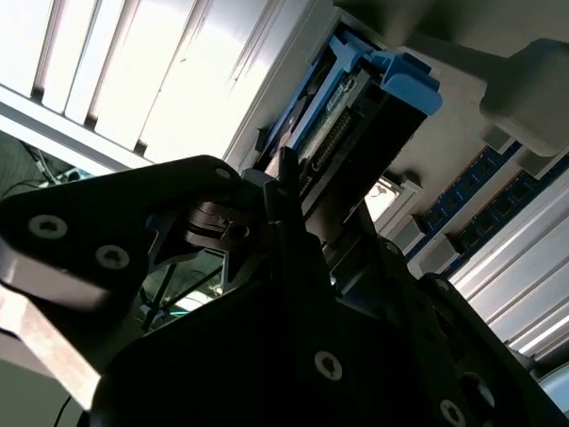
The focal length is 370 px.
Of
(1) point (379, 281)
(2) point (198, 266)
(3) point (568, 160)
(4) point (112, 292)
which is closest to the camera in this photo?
(4) point (112, 292)

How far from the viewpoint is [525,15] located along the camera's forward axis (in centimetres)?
22.9

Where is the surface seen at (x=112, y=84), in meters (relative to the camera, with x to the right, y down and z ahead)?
(-0.122, -0.091, 0.260)

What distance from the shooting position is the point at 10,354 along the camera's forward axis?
7.6 cm

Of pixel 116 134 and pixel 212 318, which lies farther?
pixel 116 134

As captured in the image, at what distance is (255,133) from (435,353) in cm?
21.6

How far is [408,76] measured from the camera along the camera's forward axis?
10.5cm

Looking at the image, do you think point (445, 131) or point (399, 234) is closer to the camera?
point (445, 131)

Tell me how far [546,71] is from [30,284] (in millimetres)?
145

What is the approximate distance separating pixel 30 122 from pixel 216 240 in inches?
9.88

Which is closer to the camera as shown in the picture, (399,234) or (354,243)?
(354,243)

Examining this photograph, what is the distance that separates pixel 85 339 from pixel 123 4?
241 millimetres

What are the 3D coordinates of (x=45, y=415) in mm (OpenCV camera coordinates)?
(-783, 661, 1203)

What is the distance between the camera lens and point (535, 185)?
261 mm

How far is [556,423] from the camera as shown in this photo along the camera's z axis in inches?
3.43

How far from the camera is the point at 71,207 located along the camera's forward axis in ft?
0.246

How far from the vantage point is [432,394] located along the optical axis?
0.228 ft

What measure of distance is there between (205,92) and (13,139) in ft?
3.951

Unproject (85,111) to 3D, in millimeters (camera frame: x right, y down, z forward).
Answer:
(-147, -75, 270)

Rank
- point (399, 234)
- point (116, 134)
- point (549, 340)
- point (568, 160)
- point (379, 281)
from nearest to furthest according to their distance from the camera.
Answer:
1. point (379, 281)
2. point (568, 160)
3. point (116, 134)
4. point (399, 234)
5. point (549, 340)

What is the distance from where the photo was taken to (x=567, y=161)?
0.810ft

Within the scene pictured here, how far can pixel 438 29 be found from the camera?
0.234 metres

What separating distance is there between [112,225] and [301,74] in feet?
0.665
